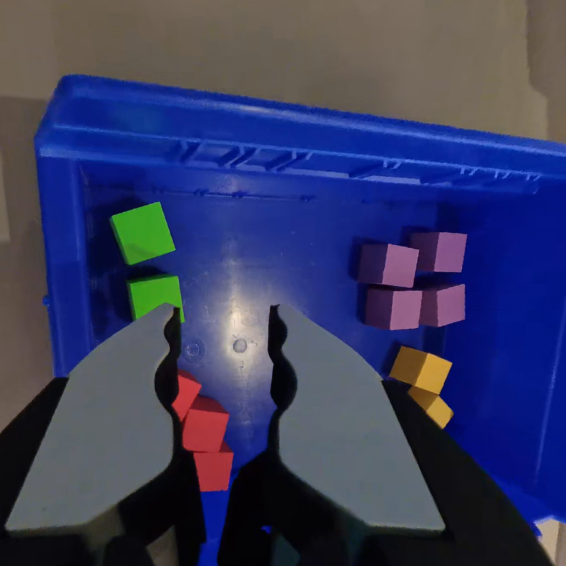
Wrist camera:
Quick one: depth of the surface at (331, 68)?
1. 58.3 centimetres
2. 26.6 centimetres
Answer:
2
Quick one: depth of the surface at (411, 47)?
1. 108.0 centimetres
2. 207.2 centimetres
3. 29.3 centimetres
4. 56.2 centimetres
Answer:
3
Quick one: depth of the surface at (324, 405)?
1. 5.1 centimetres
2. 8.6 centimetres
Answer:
2
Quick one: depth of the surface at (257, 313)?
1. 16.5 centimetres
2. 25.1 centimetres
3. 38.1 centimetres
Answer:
2
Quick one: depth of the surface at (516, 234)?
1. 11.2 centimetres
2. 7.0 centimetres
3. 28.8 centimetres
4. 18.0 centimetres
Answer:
3
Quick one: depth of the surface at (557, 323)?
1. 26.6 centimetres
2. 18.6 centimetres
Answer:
1
